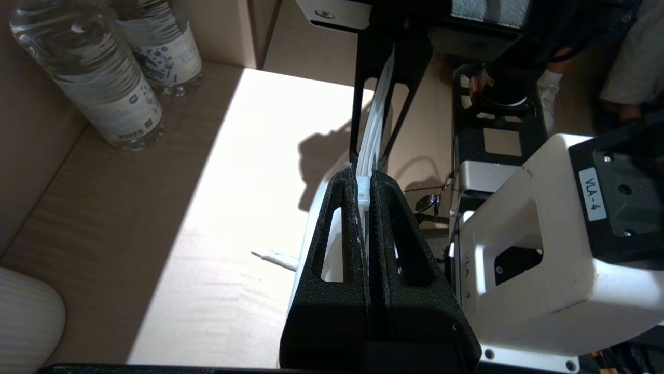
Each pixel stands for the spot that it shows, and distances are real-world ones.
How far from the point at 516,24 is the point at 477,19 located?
1.8 centimetres

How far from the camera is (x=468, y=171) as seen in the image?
0.518 metres

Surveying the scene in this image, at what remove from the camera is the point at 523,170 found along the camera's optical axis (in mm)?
333

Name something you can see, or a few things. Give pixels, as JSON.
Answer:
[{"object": "white zip slider", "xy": [363, 197]}]

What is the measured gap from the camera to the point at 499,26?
0.157 m

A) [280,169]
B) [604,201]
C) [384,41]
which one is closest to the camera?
[384,41]

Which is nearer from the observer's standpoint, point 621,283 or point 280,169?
point 621,283

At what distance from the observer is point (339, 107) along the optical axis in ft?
1.435

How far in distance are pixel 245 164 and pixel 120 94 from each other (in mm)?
137

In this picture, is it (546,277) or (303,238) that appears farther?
(303,238)

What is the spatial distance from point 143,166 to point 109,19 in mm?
149

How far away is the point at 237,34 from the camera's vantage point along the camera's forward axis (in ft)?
1.347

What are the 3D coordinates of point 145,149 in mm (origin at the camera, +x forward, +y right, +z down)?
(385, -215, -49)

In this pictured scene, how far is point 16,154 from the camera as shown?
0.315 meters

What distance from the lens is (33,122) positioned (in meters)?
0.326

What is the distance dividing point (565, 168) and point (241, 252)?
11.70 inches

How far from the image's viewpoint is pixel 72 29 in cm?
26.9

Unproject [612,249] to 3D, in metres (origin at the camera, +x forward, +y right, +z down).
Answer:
(0.216, 0.181, 0.037)
